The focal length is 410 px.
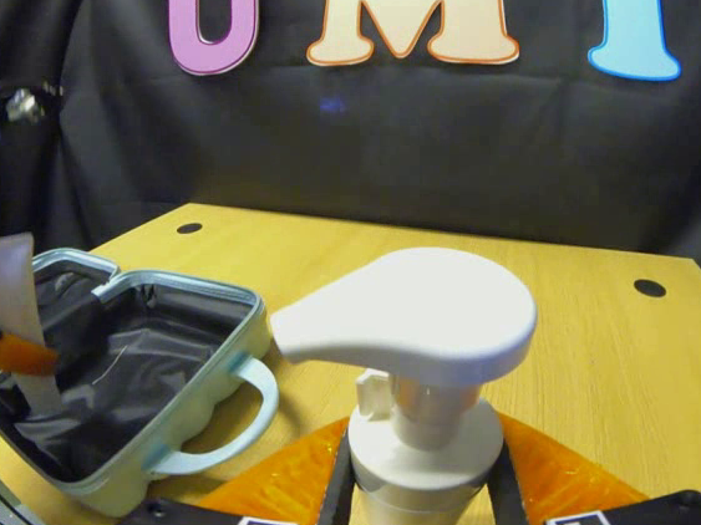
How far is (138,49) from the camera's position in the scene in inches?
29.31

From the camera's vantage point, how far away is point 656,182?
0.565m

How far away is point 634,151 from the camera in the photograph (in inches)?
21.87

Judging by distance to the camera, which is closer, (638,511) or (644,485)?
(638,511)

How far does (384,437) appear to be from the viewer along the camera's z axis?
110 mm

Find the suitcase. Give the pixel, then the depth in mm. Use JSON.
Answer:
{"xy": [171, 422], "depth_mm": 282}

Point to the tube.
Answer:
(8,290)

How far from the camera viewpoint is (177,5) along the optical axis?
0.662 meters

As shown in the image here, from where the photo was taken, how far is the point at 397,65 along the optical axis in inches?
24.63

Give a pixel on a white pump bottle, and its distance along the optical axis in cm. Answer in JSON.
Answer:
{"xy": [409, 322], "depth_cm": 7.8}

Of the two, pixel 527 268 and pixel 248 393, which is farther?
pixel 527 268

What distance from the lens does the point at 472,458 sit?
0.102 meters

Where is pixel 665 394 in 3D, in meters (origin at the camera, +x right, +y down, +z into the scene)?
(0.333, 0.174, 0.311)

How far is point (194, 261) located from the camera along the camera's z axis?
671 mm

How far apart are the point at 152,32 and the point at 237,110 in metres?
0.362

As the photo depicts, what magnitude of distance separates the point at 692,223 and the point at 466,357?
83.9cm

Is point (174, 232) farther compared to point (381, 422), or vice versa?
point (174, 232)

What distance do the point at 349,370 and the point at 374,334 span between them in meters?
0.365

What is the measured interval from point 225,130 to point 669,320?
904 millimetres

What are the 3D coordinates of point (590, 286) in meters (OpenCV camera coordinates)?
(0.366, 0.047, 0.532)

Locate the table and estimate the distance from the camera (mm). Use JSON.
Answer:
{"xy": [618, 386], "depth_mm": 342}
